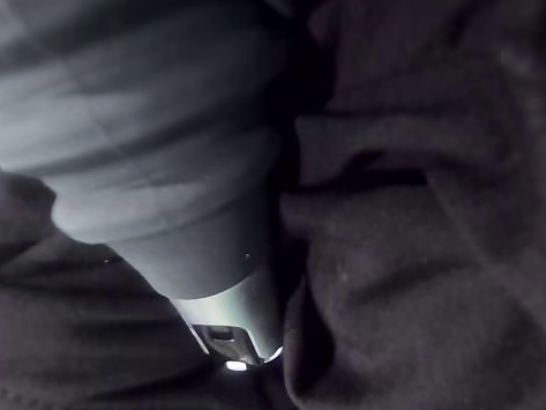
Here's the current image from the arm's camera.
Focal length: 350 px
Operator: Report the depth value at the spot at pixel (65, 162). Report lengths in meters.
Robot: Estimated at 0.057 m.
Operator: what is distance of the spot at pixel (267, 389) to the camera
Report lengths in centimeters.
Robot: I'd say 9.7 cm.
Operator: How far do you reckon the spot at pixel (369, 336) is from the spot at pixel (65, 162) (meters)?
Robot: They're about 0.063 m apart.
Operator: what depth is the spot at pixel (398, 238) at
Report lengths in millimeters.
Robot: That's 63 mm.
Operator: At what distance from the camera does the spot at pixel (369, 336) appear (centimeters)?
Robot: Around 6.7 cm.
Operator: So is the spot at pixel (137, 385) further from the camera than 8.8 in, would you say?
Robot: No
